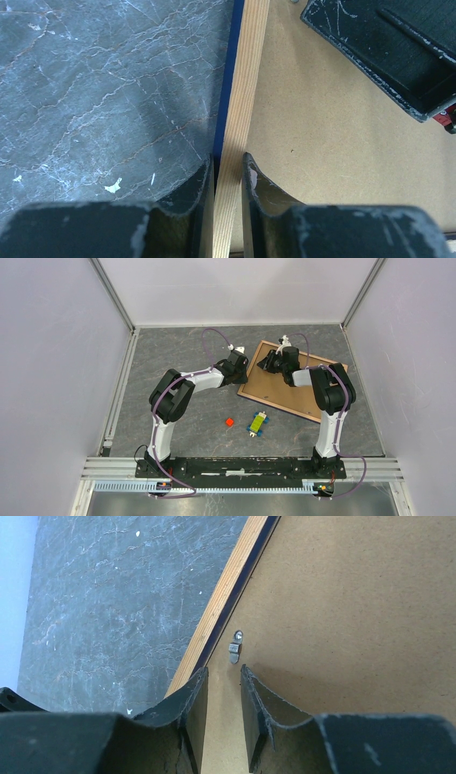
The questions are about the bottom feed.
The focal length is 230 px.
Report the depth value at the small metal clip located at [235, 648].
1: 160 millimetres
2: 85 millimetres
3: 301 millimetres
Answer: 1
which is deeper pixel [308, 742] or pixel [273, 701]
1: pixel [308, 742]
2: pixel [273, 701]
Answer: 2
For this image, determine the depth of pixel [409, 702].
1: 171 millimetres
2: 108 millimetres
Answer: 2
